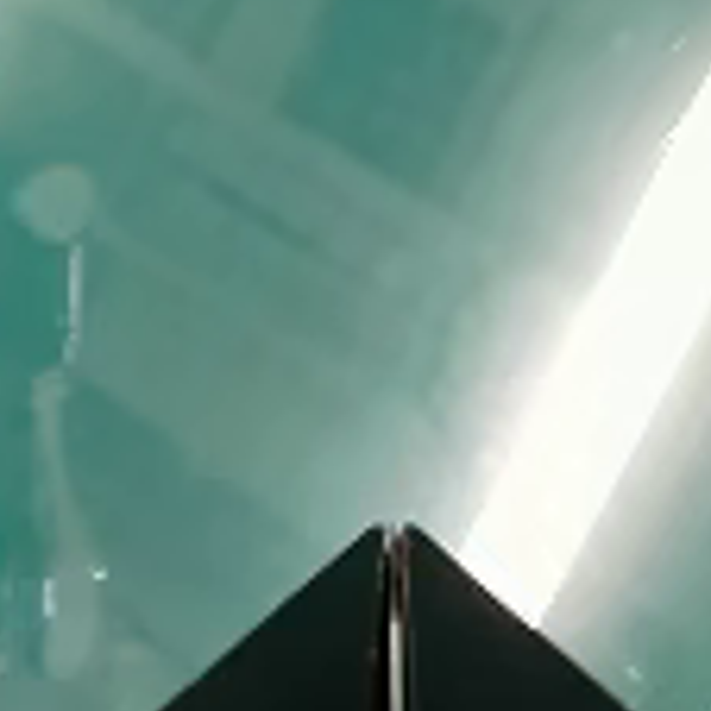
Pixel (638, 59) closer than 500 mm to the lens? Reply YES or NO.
YES.
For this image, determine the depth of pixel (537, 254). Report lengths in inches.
16.5 in.
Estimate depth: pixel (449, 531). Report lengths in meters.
0.429 m.
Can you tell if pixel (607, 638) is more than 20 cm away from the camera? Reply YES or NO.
YES.
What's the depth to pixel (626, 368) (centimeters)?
40.8 cm.
